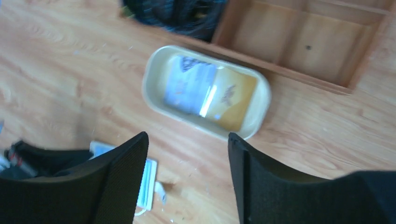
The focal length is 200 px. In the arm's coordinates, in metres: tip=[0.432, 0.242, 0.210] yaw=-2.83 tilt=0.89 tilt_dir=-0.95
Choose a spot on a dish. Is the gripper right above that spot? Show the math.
Dish: pixel (149, 79)
Spot straight below the gripper: (231, 120)
Offset right in the image ≈ -0.130 m
Offset up in the image ≈ 0.065 m
Image right, in the arm's axes = (cos(yaw), sin(yaw)) = (cos(-2.83), sin(-2.83)) = (-0.952, -0.307)
Image up, in the arm's axes = (-sin(yaw), cos(yaw)) = (0.307, -0.952)
Move = offset right × image right + offset up × image up = -0.130 × (-0.952, -0.307) + 0.065 × (0.307, -0.952) = (0.144, -0.022) m
Target = tip + move = (0.432, 0.242) + (0.144, -0.022) = (0.576, 0.220) m
Distance to move = √(0.144² + (-0.022)²) = 0.146 m
Lined up (within 0.02 m)? 0.146 ≥ 0.02, so no
